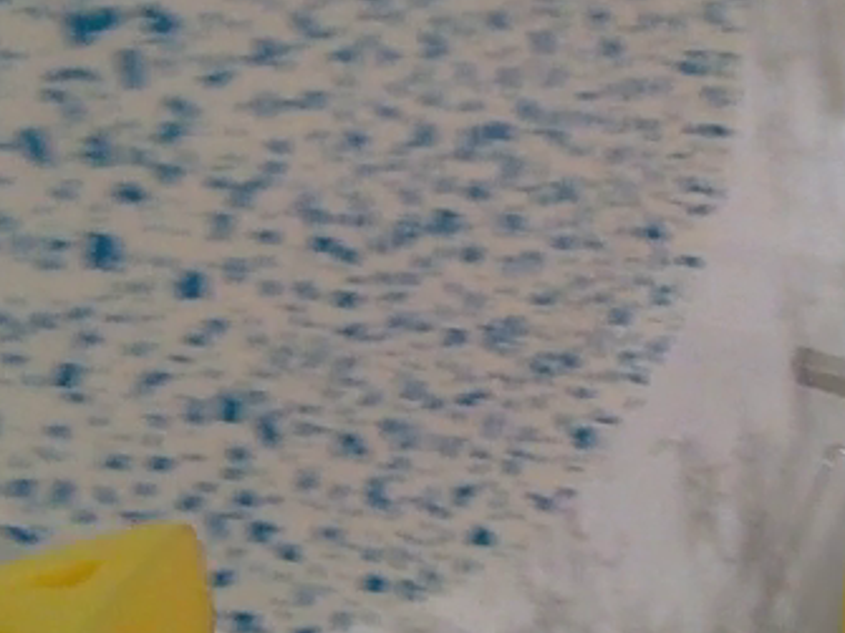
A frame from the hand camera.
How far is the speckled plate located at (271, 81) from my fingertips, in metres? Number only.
0.130
